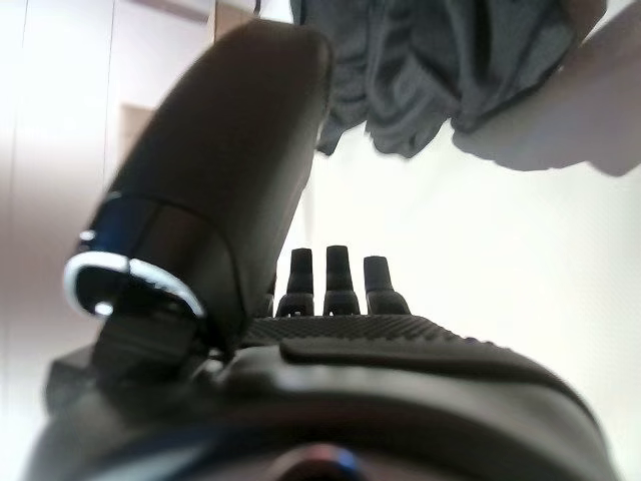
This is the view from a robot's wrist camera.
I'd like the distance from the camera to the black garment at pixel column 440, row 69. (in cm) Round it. 22
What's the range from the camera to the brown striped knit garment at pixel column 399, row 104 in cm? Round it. Can't see any brown striped knit garment.
